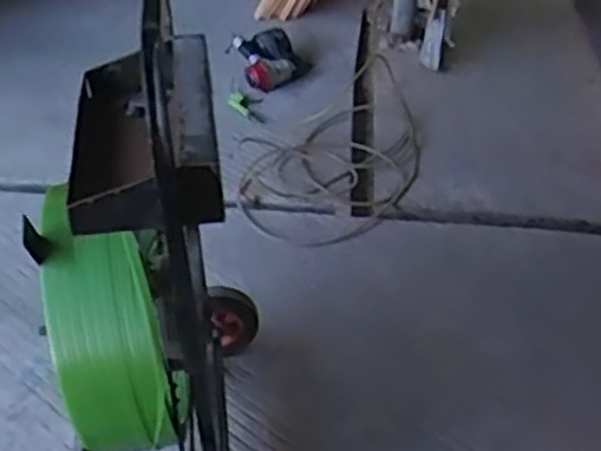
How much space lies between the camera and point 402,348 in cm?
206.6

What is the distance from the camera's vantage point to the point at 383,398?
1.866 metres

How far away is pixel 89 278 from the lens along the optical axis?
4.057ft

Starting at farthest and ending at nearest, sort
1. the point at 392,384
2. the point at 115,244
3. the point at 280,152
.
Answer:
the point at 280,152
the point at 392,384
the point at 115,244

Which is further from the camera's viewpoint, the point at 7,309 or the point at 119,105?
the point at 7,309

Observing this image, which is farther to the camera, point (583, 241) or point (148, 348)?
point (583, 241)

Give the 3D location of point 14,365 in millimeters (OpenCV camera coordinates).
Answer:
(-686, 337, 1946)

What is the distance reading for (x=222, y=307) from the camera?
1853mm

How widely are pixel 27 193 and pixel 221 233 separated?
666 millimetres

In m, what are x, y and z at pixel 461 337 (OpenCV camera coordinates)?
(0.418, 0.290, 2.040)

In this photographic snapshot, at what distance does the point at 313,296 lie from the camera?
2.212 m

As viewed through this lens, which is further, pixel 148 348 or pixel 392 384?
pixel 392 384

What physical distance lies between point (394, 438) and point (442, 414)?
5.45 inches

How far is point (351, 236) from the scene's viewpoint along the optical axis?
2.410 meters

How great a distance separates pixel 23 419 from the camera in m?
1.805

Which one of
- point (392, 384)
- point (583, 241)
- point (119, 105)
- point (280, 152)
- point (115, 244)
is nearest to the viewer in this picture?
point (115, 244)

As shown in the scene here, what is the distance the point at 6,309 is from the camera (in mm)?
2061

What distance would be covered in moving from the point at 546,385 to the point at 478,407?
8.08 inches

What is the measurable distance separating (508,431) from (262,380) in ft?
1.956

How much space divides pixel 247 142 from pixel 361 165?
1.353ft

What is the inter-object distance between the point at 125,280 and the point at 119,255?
0.039 metres

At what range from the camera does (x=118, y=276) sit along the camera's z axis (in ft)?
4.059

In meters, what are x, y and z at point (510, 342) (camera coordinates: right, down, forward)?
(0.545, 0.304, 2.025)
